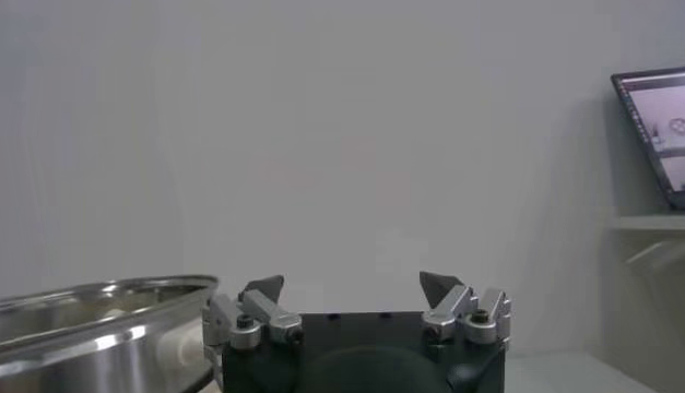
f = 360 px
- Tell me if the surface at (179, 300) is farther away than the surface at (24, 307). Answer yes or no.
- No.
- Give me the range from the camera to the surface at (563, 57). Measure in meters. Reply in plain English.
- Estimated at 0.600 m.
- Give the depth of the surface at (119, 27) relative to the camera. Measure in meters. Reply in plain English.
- Roughly 0.607 m from the viewpoint.
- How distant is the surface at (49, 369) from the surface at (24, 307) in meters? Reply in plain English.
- That's roughly 0.286 m.
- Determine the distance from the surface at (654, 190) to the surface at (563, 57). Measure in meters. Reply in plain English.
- Somewhere around 0.268 m.
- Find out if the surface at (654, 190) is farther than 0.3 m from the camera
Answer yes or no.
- Yes.
